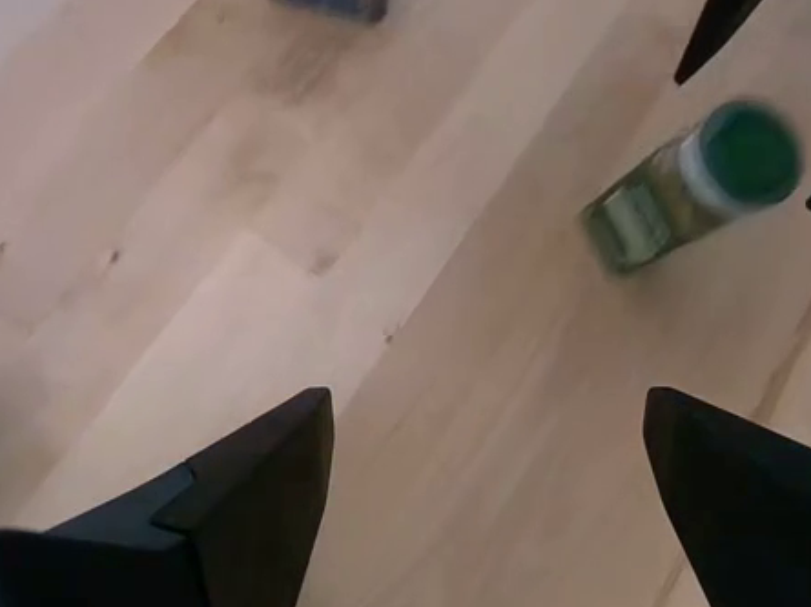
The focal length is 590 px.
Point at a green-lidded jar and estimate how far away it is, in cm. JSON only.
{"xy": [724, 170], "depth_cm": 22.3}
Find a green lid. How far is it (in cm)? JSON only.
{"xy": [748, 141], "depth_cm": 22.5}
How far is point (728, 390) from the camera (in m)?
0.324
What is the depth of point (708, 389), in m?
0.322
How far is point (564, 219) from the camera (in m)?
0.324
